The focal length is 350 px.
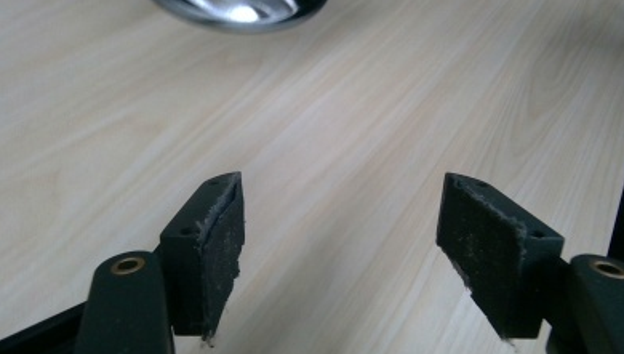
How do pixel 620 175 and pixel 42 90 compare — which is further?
pixel 620 175

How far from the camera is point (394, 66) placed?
24.7 centimetres

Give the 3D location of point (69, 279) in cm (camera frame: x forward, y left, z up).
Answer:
(14.7, 10.3, -4.4)

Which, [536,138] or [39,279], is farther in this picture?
[536,138]

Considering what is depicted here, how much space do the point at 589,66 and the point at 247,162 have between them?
0.965 feet

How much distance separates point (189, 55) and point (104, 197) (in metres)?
0.106

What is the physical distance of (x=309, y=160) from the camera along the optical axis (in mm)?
196

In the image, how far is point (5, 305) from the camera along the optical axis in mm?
139

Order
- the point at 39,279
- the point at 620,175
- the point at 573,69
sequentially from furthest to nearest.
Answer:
the point at 573,69 > the point at 620,175 > the point at 39,279

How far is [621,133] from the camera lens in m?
0.249

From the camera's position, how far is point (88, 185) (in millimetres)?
169

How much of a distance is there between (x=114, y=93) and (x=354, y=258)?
163 millimetres

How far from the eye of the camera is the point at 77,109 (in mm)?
190

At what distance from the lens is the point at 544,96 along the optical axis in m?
0.256

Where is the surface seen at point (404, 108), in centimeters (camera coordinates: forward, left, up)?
(22.8, -6.1, 4.5)

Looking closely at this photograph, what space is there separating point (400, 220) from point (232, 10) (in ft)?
0.607

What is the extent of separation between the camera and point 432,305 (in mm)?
166

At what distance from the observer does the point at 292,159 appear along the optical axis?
0.195m

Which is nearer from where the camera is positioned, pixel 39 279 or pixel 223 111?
pixel 39 279

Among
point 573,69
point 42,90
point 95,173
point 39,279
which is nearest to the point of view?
point 39,279

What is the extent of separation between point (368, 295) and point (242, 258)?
0.062m

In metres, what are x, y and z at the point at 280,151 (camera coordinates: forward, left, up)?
(0.196, 0.018, 0.014)

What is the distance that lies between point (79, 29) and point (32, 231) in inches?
5.40
